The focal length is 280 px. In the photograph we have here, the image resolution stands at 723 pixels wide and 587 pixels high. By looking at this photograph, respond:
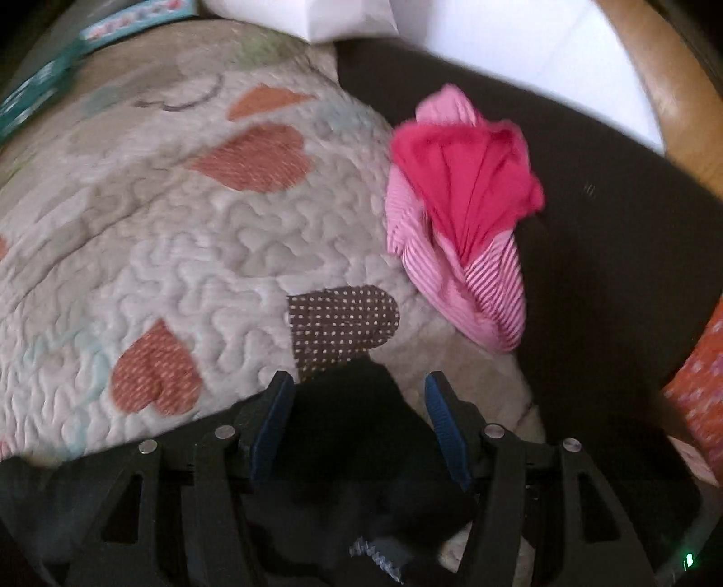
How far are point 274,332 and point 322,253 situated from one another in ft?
0.208

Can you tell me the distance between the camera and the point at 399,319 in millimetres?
186

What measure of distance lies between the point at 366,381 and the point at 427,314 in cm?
7.3

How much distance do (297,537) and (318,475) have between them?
3.6 centimetres

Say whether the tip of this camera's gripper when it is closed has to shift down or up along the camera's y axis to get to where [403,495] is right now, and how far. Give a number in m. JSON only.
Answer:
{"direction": "down", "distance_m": 0.054}

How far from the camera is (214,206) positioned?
0.170 metres

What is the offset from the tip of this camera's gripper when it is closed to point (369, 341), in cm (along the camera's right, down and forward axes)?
(0.7, -1.1, 4.3)

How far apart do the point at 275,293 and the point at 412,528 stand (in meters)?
0.152

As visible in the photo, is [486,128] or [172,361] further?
[486,128]

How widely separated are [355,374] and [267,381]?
0.050 meters

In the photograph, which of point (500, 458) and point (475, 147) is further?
point (475, 147)

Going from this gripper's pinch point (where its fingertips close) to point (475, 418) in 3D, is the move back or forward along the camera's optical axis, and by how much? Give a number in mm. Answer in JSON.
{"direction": "back", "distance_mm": 47}

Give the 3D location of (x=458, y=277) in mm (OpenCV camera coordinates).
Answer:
(78, -20, 208)

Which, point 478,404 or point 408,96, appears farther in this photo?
point 408,96

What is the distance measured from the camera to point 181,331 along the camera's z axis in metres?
0.138

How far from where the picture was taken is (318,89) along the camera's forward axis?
0.894 ft

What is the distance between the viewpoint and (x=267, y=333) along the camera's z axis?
0.155 metres

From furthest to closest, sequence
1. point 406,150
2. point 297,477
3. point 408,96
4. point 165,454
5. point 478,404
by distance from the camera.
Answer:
point 408,96 > point 406,150 > point 478,404 > point 297,477 > point 165,454

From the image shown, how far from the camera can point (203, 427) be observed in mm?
116

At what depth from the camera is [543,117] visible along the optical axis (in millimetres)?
183

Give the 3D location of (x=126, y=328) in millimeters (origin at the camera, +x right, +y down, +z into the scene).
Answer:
(-141, 15, 124)

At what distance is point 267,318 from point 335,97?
287mm

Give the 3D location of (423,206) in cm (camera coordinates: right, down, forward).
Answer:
(5.0, -7.6, 20.5)

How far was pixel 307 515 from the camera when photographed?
101 millimetres

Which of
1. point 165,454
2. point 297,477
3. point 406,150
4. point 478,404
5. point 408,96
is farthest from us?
point 408,96

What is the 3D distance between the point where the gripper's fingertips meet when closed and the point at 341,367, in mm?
28

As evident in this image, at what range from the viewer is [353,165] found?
0.728 ft
